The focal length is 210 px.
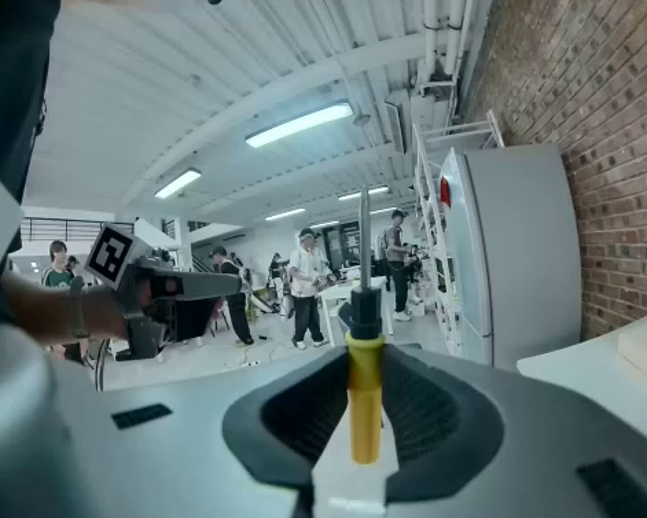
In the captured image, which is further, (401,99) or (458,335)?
(401,99)

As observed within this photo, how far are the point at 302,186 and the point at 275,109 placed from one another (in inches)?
79.66

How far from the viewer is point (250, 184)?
3962 mm

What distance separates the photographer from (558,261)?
547mm

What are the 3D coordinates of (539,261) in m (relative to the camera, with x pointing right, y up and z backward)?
(0.898, -0.027, -0.589)

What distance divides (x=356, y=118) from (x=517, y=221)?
72.76 inches

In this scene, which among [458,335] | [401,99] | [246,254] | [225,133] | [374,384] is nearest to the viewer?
[374,384]

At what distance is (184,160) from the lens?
2.678 m

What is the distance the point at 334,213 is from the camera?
4215 mm

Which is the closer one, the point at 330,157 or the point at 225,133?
the point at 225,133

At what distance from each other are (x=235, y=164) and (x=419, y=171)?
2796mm

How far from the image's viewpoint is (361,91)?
1879 millimetres

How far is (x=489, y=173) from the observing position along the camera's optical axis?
65.5 cm

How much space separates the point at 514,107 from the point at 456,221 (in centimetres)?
94.0

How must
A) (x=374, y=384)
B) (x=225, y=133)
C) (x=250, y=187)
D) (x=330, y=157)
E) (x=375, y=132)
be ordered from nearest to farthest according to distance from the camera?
(x=374, y=384) < (x=225, y=133) < (x=375, y=132) < (x=330, y=157) < (x=250, y=187)

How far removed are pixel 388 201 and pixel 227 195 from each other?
11.056 ft

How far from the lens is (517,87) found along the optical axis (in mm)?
655

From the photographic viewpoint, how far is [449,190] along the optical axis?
0.889m

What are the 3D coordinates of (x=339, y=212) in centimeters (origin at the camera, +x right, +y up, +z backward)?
(32.3, 95.9, -418.0)

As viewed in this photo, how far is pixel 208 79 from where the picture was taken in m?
1.476

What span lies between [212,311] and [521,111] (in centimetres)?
168.3

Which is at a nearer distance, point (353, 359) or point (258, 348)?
point (353, 359)

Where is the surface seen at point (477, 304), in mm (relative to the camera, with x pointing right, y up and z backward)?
(662, -212, -743)
